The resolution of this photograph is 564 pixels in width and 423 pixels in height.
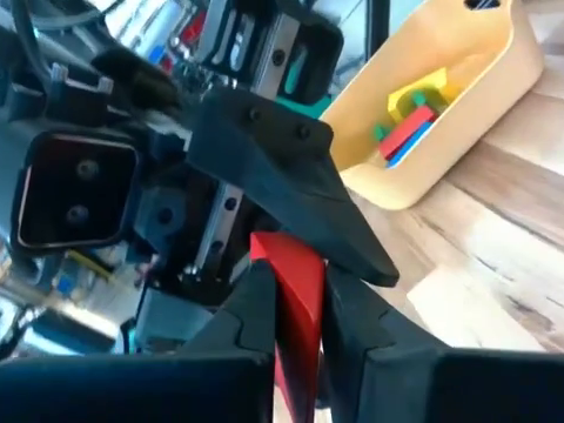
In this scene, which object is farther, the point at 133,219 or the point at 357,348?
the point at 133,219

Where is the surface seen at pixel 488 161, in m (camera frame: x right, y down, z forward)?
(0.167, -0.040, 0.319)

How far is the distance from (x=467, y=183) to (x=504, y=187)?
0.109 feet

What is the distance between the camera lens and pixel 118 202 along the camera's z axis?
6.10 inches

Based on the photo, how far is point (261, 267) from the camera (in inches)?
3.94

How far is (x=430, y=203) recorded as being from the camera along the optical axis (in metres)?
0.34

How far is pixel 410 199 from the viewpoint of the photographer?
34.6 cm

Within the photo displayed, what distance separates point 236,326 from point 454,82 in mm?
395

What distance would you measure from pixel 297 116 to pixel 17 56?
13.0 centimetres

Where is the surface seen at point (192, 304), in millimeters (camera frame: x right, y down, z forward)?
(-36, 37, 150)

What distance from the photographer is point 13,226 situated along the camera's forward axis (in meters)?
0.13

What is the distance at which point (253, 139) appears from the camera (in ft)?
0.43

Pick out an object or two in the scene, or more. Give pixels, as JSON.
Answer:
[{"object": "yellow bin", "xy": [468, 82]}]

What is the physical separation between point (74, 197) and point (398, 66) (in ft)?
1.23

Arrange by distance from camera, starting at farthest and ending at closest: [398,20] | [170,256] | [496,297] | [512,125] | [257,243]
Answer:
[398,20] > [512,125] > [496,297] > [170,256] > [257,243]

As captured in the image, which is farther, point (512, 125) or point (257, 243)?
point (512, 125)

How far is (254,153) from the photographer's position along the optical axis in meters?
0.13

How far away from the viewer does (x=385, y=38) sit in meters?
0.42
